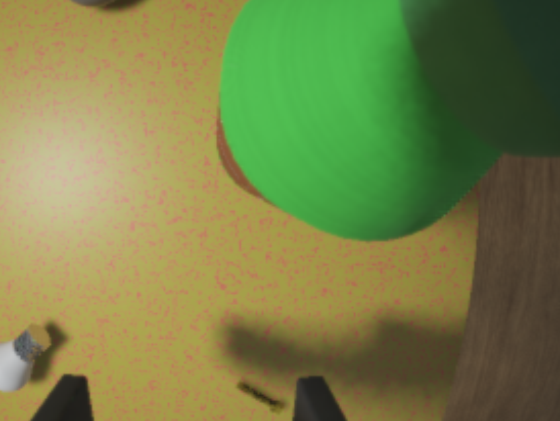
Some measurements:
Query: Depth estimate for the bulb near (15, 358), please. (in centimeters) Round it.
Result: ~16 cm
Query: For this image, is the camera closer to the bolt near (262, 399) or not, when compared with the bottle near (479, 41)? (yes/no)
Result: no
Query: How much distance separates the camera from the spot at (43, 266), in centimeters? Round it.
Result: ~18 cm
